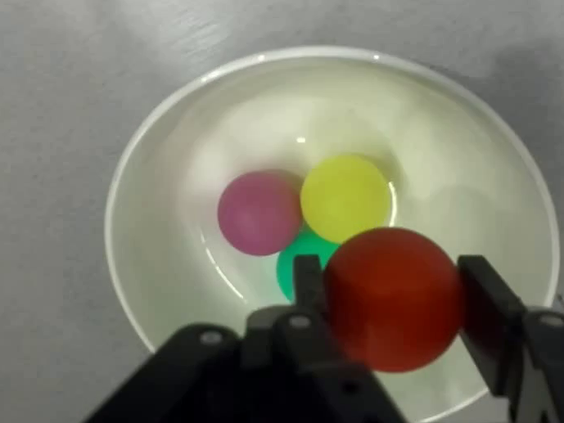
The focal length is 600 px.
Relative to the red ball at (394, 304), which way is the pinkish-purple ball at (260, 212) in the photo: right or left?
Left.

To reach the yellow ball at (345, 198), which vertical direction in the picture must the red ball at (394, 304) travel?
Up.

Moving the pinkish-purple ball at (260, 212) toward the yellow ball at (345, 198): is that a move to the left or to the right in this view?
Right.

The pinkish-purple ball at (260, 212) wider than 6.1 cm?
No.

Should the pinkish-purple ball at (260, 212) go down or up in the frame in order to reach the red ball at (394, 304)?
Down.

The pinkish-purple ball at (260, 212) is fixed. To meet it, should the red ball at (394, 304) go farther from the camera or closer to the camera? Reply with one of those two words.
Farther.

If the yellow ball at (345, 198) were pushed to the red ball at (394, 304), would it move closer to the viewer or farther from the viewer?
Closer.

